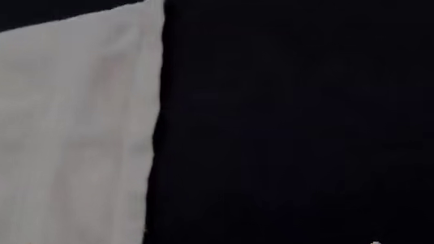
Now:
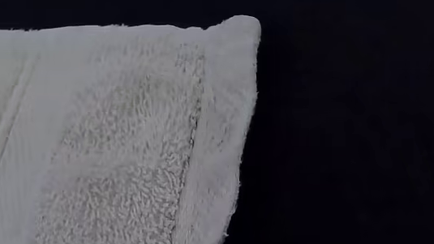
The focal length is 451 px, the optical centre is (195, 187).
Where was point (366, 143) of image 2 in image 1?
[220, 32]
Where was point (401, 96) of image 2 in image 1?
[237, 11]
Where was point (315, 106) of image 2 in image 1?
[196, 24]
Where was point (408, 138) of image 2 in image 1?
[241, 26]
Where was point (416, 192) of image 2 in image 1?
[246, 44]
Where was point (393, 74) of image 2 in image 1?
[234, 4]
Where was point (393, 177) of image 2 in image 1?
[234, 41]
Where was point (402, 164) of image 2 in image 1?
[238, 35]
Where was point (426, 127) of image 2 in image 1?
[251, 20]
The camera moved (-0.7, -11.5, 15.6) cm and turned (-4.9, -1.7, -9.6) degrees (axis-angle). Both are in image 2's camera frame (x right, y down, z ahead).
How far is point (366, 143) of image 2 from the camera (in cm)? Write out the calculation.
In image 1: (220, 32)
Lens distortion: too large to triangulate
Estimated depth ≈ 13.1 cm
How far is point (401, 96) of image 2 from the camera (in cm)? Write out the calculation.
In image 1: (237, 11)
Lens distortion: too large to triangulate
Estimated depth ≈ 13.5 cm
